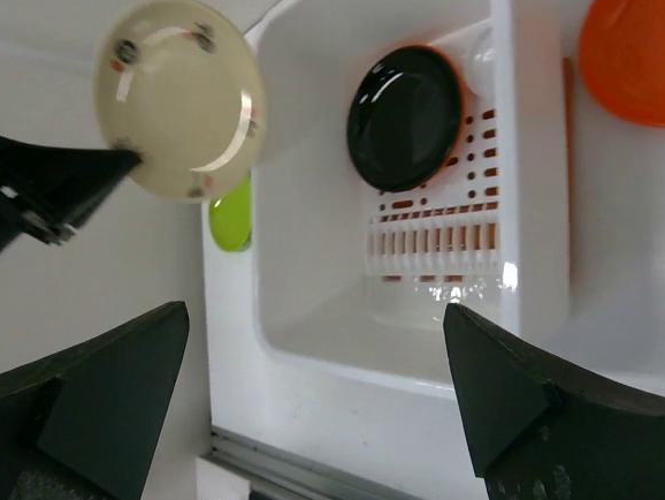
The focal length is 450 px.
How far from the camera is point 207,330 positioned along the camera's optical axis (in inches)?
34.53

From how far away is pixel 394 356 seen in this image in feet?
1.286

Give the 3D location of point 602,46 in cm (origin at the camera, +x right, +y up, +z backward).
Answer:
(22.5, 16.9, -37.5)

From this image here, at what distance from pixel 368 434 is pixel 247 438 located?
296mm

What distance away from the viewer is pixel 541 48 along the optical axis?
0.315m

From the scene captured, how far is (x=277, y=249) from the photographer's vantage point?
0.476 meters

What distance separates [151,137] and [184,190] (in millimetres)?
54

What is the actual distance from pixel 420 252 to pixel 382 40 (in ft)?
0.745

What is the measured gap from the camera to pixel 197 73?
0.351 m

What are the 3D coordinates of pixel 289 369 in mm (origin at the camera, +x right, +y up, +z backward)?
(-66, -181, -685)

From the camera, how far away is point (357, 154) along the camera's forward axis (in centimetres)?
51.5

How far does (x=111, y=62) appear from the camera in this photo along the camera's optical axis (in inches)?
13.61

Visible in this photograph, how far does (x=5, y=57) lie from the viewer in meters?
0.755

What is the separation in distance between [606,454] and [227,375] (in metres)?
0.818

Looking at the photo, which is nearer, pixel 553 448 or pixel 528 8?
pixel 553 448

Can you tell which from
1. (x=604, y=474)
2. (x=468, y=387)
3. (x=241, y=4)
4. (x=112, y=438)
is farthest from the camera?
(x=241, y=4)

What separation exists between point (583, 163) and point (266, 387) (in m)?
0.556

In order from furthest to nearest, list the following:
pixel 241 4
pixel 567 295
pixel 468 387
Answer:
pixel 241 4, pixel 567 295, pixel 468 387

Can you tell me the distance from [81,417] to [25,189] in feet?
0.997

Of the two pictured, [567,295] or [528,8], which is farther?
[567,295]

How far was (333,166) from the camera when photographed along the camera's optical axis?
524 mm

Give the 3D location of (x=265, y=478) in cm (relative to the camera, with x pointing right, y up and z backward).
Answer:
(-10.8, -36.5, -71.3)

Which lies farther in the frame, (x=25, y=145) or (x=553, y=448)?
(x=25, y=145)
